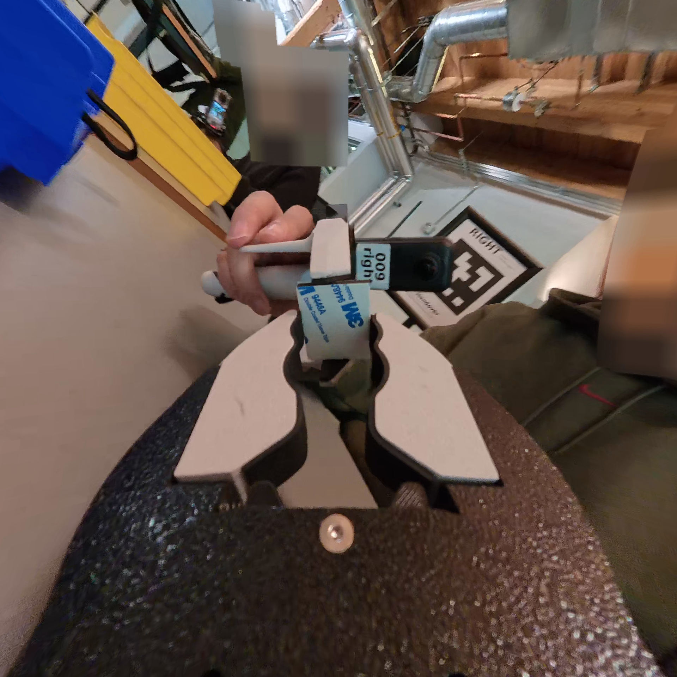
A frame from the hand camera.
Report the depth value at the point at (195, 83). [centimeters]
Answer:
229.9 centimeters
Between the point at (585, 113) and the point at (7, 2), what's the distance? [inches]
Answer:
131.0 inches
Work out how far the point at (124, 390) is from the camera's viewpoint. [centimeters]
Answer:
14.4 centimeters
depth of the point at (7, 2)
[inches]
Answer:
4.8 inches
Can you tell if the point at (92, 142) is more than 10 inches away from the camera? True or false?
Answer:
true
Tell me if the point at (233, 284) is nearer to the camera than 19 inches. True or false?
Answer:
true
